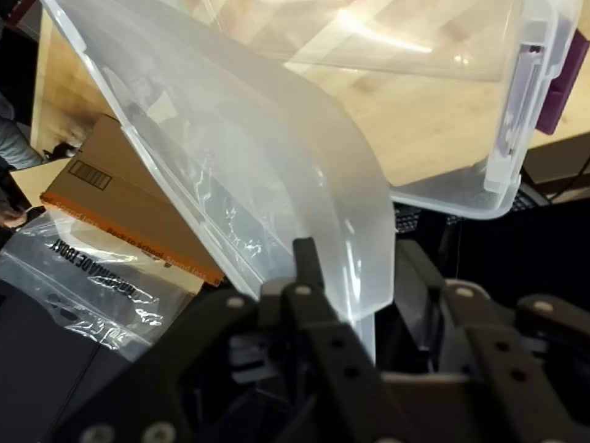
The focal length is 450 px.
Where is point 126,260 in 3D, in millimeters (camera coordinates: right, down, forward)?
(-361, 84, 954)

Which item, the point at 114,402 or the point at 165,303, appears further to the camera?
the point at 165,303

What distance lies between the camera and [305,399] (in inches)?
3.68

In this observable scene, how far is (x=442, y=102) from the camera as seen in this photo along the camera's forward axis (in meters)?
0.560

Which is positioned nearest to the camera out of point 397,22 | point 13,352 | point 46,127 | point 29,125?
point 397,22

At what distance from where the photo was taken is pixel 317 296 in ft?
0.409

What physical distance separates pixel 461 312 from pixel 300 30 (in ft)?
1.583

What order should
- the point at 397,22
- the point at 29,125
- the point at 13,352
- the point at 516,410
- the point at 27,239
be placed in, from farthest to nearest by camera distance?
the point at 13,352 → the point at 29,125 → the point at 27,239 → the point at 397,22 → the point at 516,410

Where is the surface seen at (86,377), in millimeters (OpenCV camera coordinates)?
(-2145, 1602, 4559)

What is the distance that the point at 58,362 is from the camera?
14.716ft

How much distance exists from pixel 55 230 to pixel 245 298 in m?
0.970

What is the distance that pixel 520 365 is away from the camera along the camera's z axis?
92 millimetres

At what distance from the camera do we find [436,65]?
1.683 ft

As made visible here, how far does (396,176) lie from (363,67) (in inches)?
9.53

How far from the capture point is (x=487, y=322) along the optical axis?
4.41 inches

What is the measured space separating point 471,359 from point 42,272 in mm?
980

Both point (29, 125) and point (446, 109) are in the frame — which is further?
point (29, 125)

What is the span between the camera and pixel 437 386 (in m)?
0.094

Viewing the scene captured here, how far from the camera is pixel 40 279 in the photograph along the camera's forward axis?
90.0cm

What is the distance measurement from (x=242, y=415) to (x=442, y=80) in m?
1.161

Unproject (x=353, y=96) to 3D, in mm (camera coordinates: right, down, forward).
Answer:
(78, -168, 607)

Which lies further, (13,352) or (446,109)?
(13,352)

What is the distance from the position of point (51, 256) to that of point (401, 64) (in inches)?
30.84
